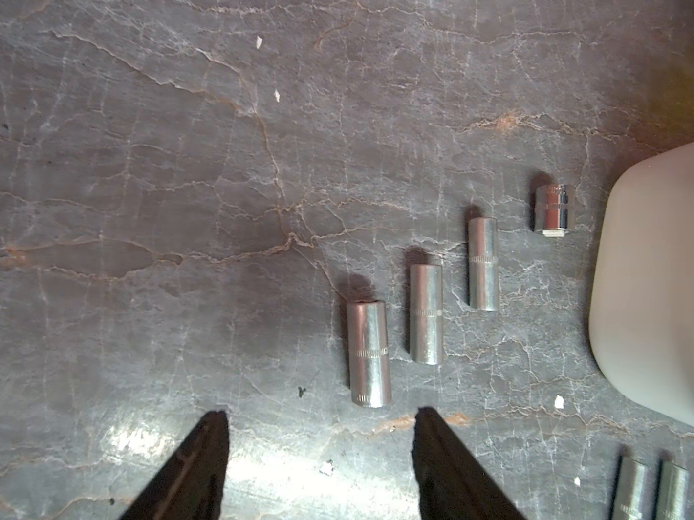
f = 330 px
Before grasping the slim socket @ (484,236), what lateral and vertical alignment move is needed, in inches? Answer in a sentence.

Lining the jaws up with the slim socket @ (484,236) requires a translation of 3.6 inches right and 0.3 inches up.

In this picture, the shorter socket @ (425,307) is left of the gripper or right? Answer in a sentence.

Relative to the gripper, the shorter socket @ (425,307) is on the right.

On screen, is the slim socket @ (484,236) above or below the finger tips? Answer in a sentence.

The slim socket @ (484,236) appears above the finger tips in the image.

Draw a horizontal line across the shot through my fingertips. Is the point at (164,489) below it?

Yes.

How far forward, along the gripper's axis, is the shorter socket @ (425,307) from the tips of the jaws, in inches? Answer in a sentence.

The along-axis distance from the fingertips to the shorter socket @ (425,307) works out to 2.9 inches.

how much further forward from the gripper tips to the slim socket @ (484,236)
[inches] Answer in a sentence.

The forward offset of the slim socket @ (484,236) from the gripper's fingertips along the approach axis is 4.0 inches.

